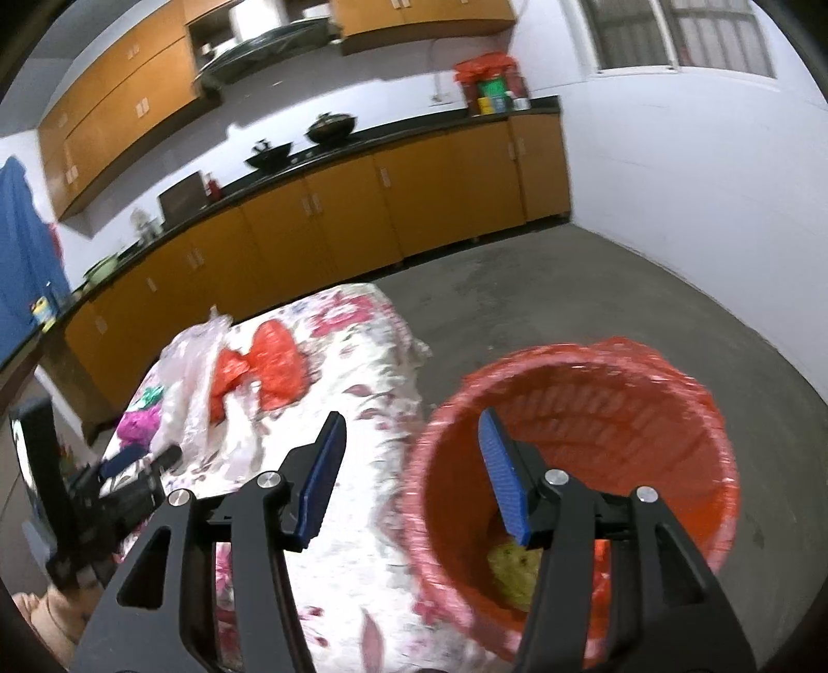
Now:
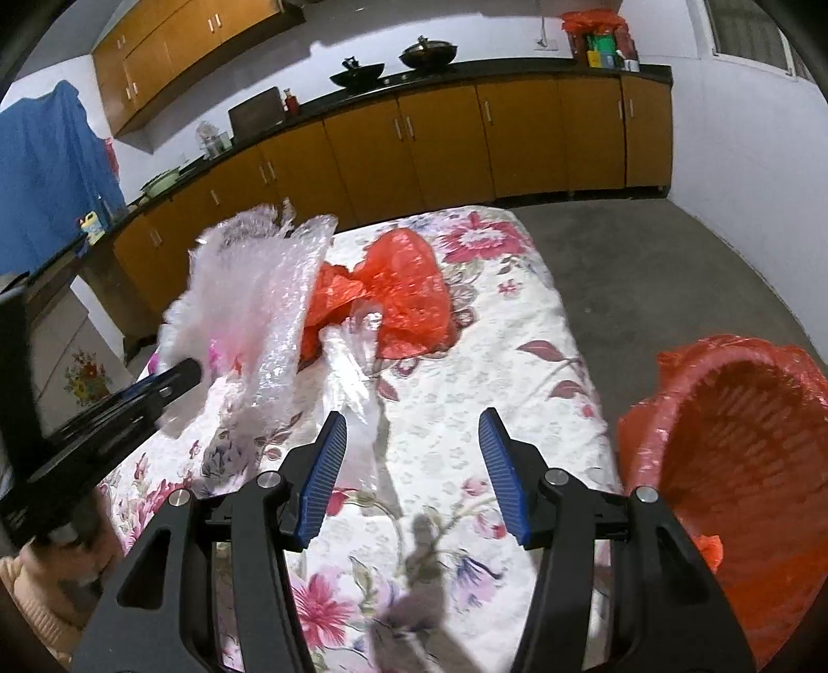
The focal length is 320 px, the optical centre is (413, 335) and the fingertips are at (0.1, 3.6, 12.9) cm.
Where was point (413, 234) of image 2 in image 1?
[277, 323]
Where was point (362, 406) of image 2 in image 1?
[247, 441]
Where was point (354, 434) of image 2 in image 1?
[241, 456]
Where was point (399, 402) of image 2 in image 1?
[270, 436]
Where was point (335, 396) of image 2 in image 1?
[233, 437]
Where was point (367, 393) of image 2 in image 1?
[250, 433]
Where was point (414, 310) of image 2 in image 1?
[277, 376]
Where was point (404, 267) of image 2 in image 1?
[271, 348]
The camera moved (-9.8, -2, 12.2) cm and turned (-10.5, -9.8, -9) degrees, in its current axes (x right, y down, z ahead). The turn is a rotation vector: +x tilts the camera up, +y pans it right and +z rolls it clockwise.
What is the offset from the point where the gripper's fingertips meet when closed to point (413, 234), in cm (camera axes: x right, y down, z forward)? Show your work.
Match in image 1: (277, 323)
Lens distortion: too large to triangulate
Depth by eye ≈ 27.1 cm
Right of the camera ≈ 0.0 cm
Down from the camera ≈ -8.9 cm
From the fingertips = (right, down, depth) - fingertips = (0.0, -8.9, 27.1) - (0.1, 3.6, 12.9) = (-0.1, -12.5, 14.2) cm
Between the fingers? no
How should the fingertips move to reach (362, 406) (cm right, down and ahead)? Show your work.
Match in image 1: (247, 441)
Lens distortion: too large to triangulate
Depth by eye ≈ 19.9 cm
Right of the camera = (x - centre x) * depth / focal length = (362 - 413) * 19.9 / 320 = -3.2 cm
Down from the camera = (y - centre y) * depth / focal length = (406 - 335) * 19.9 / 320 = 4.4 cm
From the fingertips = (right, down, depth) - fingertips = (-3.2, 4.4, 19.9) - (0.1, 3.6, 12.9) = (-3.3, 0.8, 7.0) cm
Between the fingers? no
